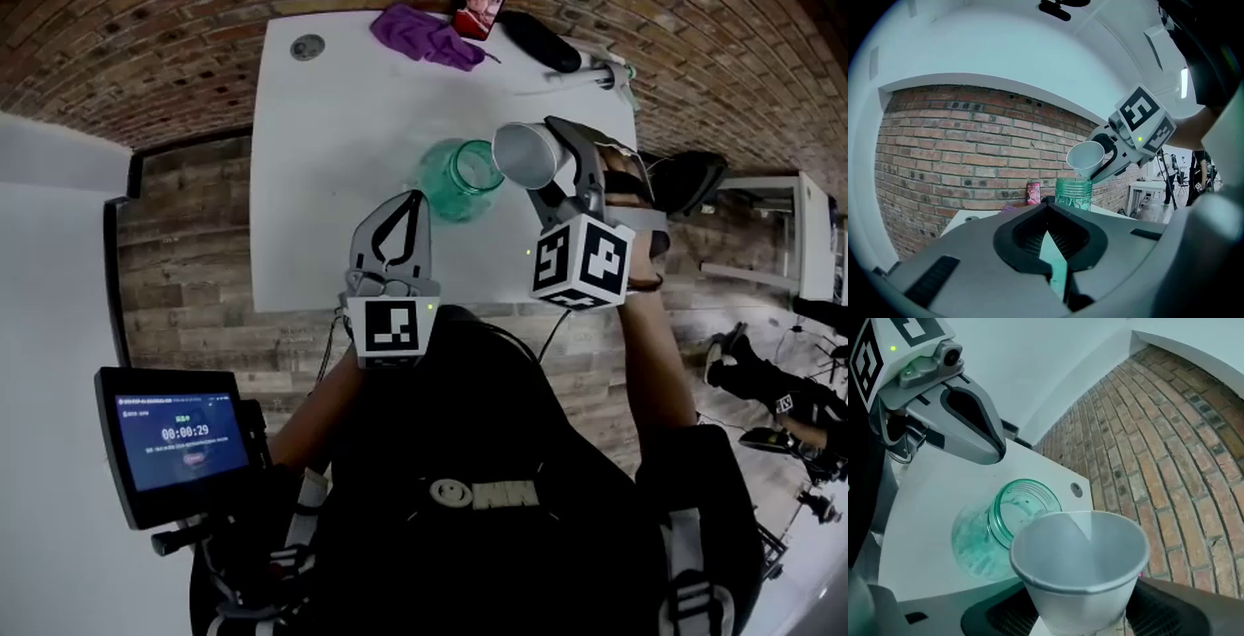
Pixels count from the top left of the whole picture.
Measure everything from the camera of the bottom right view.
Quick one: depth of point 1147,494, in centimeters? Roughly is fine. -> 39 cm
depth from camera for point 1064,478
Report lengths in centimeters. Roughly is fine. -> 56 cm
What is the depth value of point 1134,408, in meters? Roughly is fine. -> 0.59 m
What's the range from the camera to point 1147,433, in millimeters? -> 478 mm
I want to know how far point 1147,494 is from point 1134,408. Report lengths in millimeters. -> 457 mm
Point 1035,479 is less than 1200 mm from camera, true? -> yep
